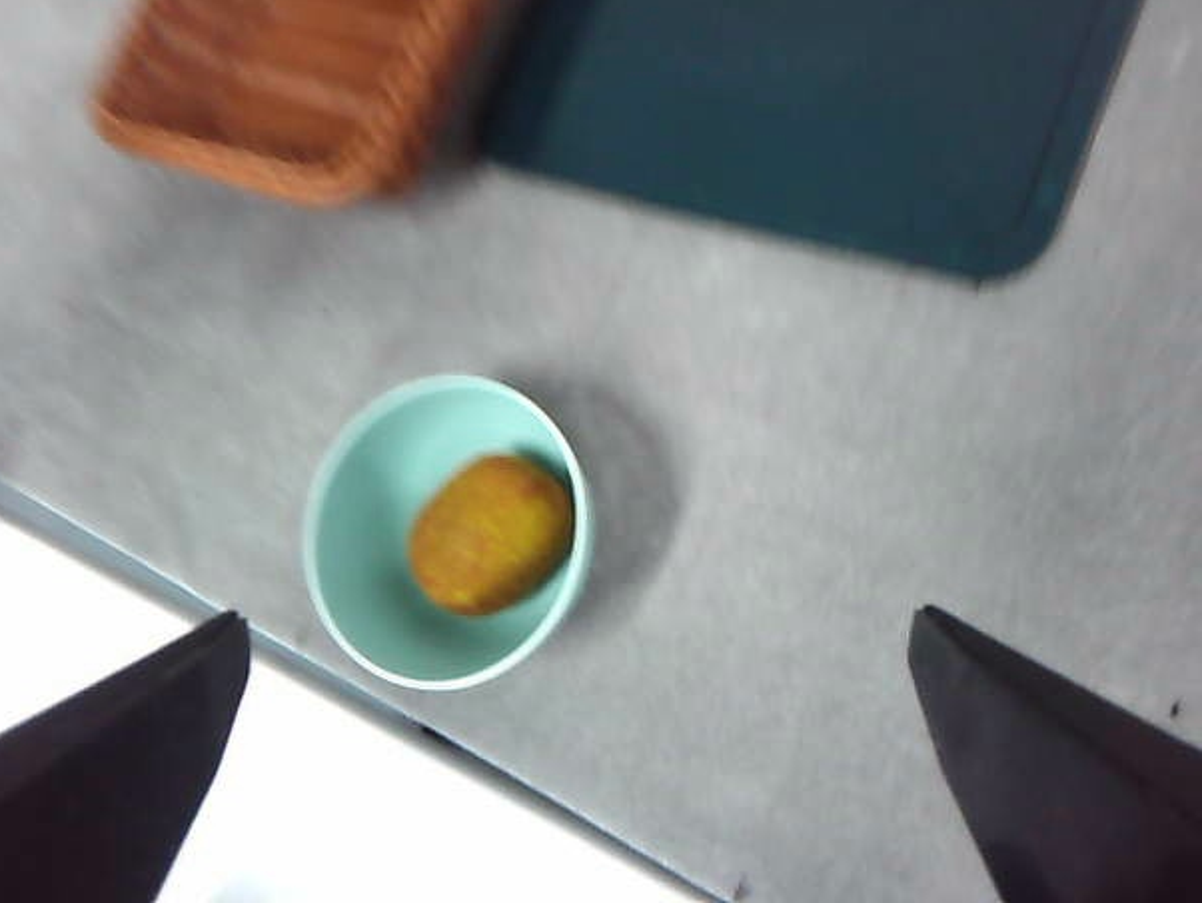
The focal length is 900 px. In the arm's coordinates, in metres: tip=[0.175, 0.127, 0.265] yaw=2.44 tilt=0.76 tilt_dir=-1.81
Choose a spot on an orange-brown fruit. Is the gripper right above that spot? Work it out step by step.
Orange-brown fruit: at (494, 532)
Spot straight below the gripper: (828, 675)
Error right in the picture ≈ -0.116 m
Error up in the picture ≈ 0.052 m
Picture right, in the arm's axes = (cos(yaw), sin(yaw)) = (cos(2.44), sin(2.44)) = (-0.764, 0.645)
Picture up, in the arm's axes = (-sin(yaw), cos(yaw)) = (-0.645, -0.764)
Move = error right * picture right + error up * picture up = -0.116 * (-0.764, 0.645) + 0.052 * (-0.645, -0.764) = (0.055, -0.115) m
Target = tip + move = (0.175, 0.127) + (0.055, -0.115) = (0.230, 0.012) m
Length of the move = sqrt(0.055^2 + (-0.115)^2) = 0.127 m
Lined up (within 0.02 m)? 0.127 >= 0.02, so no
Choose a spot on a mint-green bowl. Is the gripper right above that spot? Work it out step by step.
Mint-green bowl: at (354, 546)
Spot straight below the gripper: (828, 675)
Error right in the picture ≈ -0.183 m
Error up in the picture ≈ 0.051 m
Picture right, in the arm's axes = (cos(yaw), sin(yaw)) = (cos(2.44), sin(2.44)) = (-0.764, 0.645)
Picture up, in the arm's axes = (-sin(yaw), cos(yaw)) = (-0.645, -0.764)
Move = error right * picture right + error up * picture up = -0.183 * (-0.764, 0.645) + 0.051 * (-0.645, -0.764) = (0.107, -0.157) m
Target = tip + move = (0.175, 0.127) + (0.107, -0.157) = (0.282, -0.030) m
Length of the move = sqrt(0.107^2 + (-0.157)^2) = 0.190 m
Lined up (within 0.02 m)? 0.190 >= 0.02, so no
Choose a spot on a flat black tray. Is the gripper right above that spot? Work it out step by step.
Flat black tray: at (823, 84)
Spot straight below the gripper: (828, 675)
Error right in the picture ≈ 0.017 m
Error up in the picture ≈ 0.245 m
Picture right, in the arm's axes = (cos(yaw), sin(yaw)) = (cos(2.44), sin(2.44)) = (-0.764, 0.645)
Picture up, in the arm's axes = (-sin(yaw), cos(yaw)) = (-0.645, -0.764)
Move = error right * picture right + error up * picture up = 0.017 * (-0.764, 0.645) + 0.245 * (-0.645, -0.764) = (-0.171, -0.176) m
Target = tip + move = (0.175, 0.127) + (-0.171, -0.176) = (0.004, -0.049) m
Length of the move = sqrt((-0.171)^2 + (-0.176)^2) = 0.245 m
Lined up (within 0.02 m)? 0.245 >= 0.02, so no
